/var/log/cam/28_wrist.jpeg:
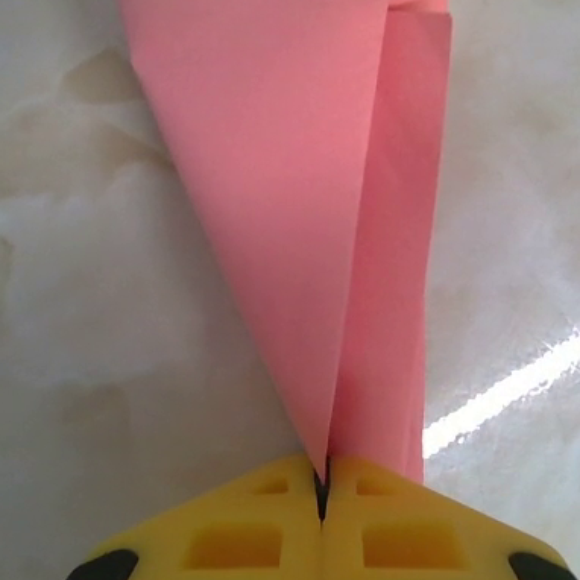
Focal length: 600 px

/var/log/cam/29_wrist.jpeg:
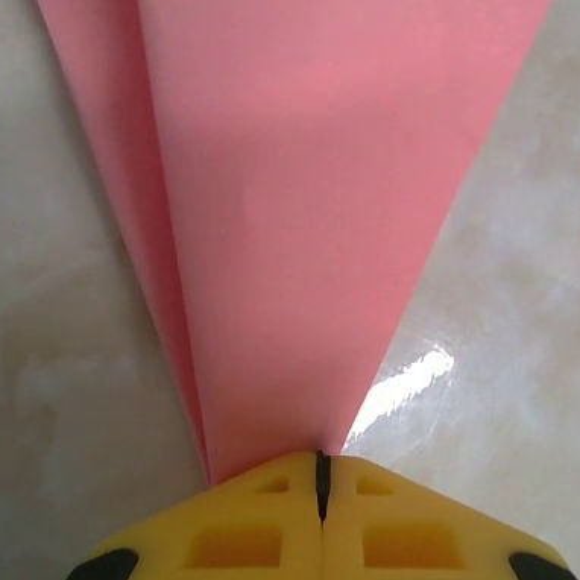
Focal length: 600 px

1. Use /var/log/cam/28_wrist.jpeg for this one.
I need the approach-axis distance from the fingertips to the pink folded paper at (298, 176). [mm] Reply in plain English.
In the gripper's forward direction, the gap from the tips to the pink folded paper at (298, 176) measures 12 millimeters.
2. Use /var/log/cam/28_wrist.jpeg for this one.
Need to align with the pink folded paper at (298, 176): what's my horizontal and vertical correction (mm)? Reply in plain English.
To face the pink folded paper at (298, 176) head-on, the hand should translate 4 millimeters left and 47 millimeters up.
